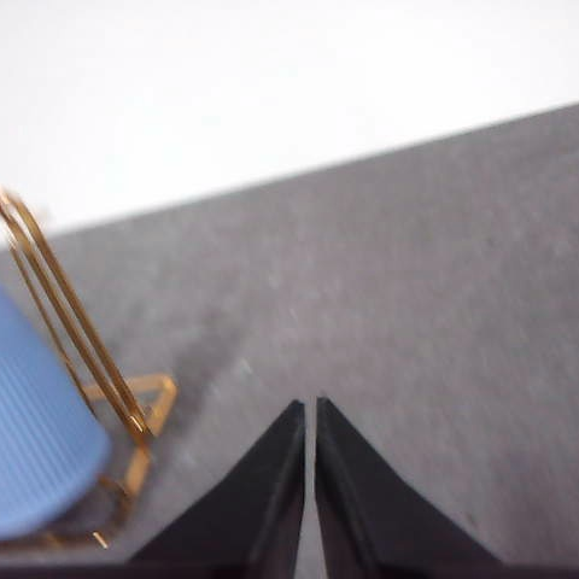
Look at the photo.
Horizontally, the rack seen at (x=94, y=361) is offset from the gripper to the left.
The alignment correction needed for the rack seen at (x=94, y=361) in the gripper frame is 5 inches to the left and 3 inches down.
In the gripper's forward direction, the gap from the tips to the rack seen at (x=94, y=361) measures 7 inches.
